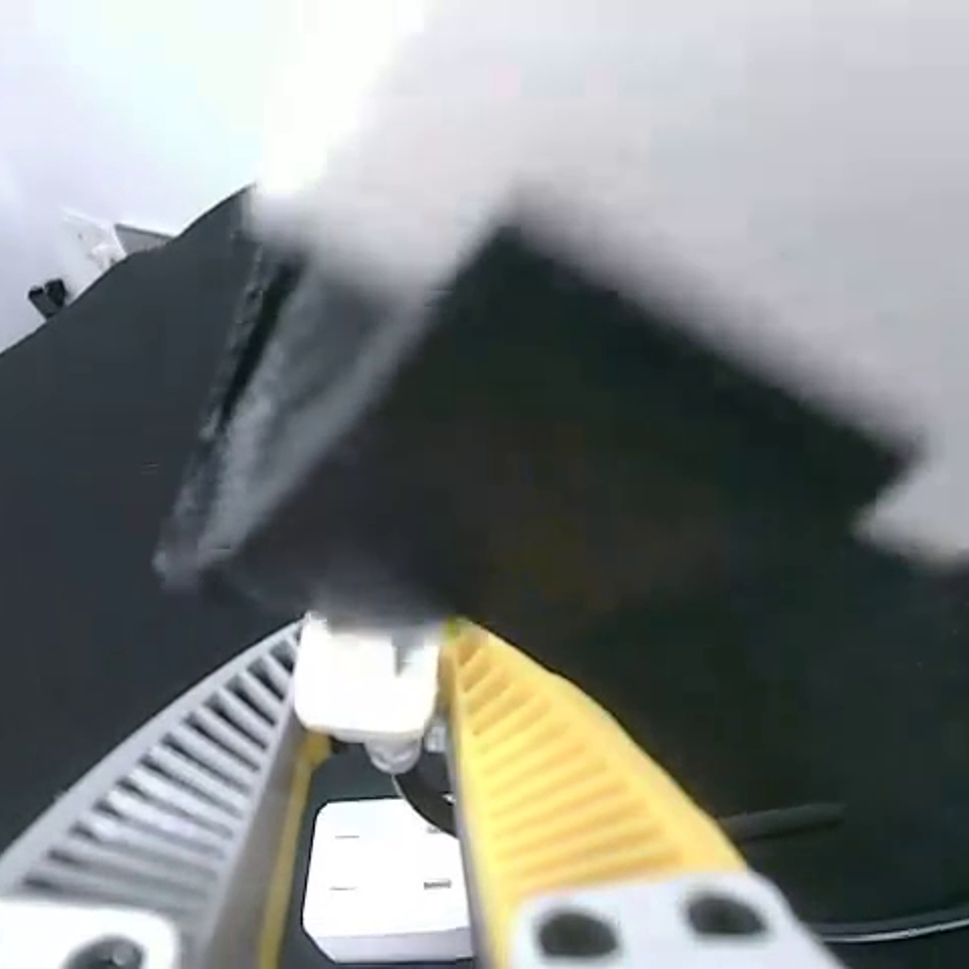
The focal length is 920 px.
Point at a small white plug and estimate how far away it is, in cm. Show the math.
Location: (368, 699)
Opposite edges: (294, 687), (434, 705)
Size in the image = sqrt((434 - 294)**2 + (705 - 687)**2) = 141 px
Actual size ~ 1.7 cm
Distance = focal length * actual size / size in the image = 920 * 1.7 / 141 = 11.1 cm
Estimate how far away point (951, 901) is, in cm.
19.8
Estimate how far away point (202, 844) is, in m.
0.08
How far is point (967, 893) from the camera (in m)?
0.20
